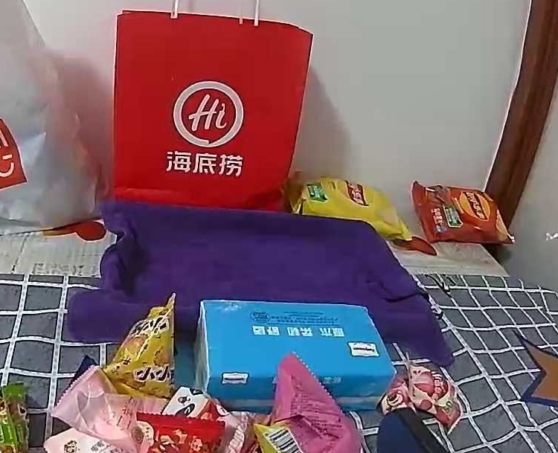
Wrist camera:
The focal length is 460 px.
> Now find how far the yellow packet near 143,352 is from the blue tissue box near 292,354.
about 11.3 cm
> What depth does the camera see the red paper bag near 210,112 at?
about 54.8 cm
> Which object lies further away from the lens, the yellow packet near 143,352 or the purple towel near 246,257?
the purple towel
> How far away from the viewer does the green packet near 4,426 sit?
about 24.4 cm
